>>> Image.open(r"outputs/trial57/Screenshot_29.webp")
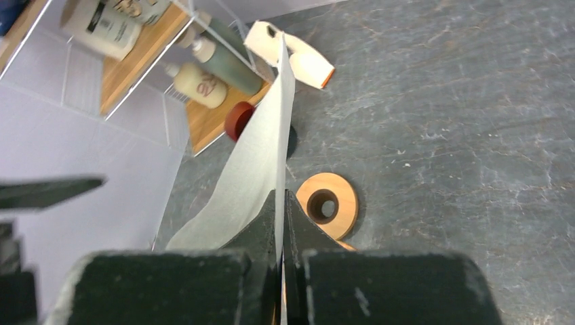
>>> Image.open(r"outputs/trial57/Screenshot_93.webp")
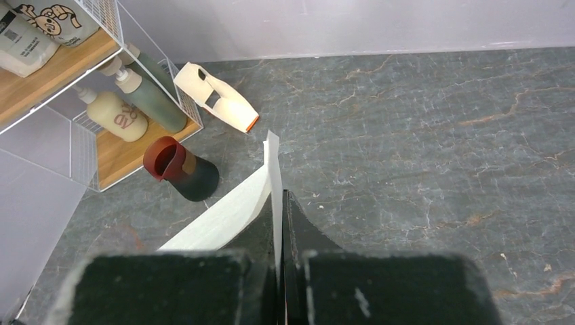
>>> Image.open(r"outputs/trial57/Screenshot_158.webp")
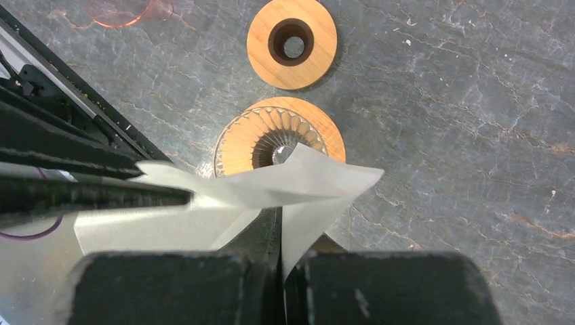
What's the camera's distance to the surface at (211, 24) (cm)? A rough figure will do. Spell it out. forty-three centimetres
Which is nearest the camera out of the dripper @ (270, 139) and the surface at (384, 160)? the dripper @ (270, 139)
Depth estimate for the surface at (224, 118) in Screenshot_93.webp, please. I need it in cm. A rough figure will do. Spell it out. sixty-four centimetres
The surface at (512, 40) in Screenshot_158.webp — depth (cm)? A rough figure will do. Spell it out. thirty-six centimetres
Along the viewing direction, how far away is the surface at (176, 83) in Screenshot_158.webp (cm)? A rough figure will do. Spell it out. forty-five centimetres
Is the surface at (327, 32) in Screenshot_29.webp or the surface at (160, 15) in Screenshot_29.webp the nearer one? the surface at (160, 15) in Screenshot_29.webp
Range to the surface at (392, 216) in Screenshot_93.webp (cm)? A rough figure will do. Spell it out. forty-seven centimetres
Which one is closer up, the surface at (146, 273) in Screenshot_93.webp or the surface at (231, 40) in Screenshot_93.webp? the surface at (146, 273) in Screenshot_93.webp
